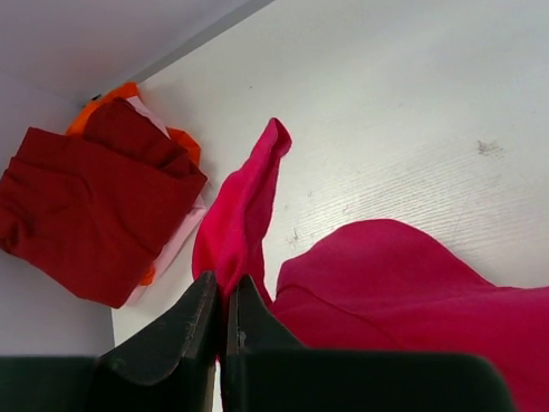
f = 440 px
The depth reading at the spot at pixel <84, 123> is 51.8 cm.
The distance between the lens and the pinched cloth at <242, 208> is 14.6 cm.
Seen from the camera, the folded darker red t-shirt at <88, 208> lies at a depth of 47.2 cm.
